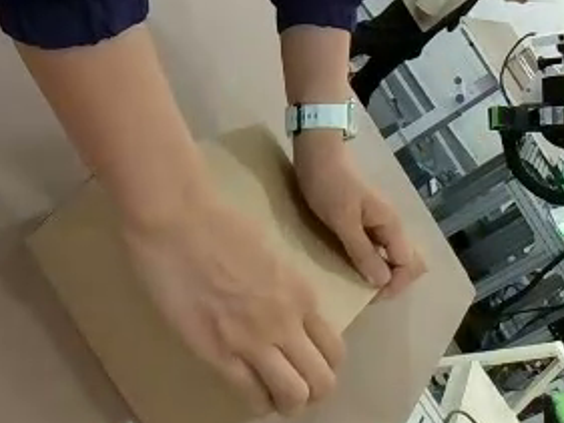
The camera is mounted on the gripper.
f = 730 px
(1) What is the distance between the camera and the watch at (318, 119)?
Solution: Roughly 63.1 cm.
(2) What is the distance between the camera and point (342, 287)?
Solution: Roughly 61.5 cm.
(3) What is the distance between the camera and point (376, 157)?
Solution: Roughly 104.4 cm.
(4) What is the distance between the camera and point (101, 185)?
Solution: Roughly 45.2 cm.
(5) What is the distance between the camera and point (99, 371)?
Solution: Roughly 47.4 cm.
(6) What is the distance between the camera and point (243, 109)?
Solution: Roughly 81.2 cm.
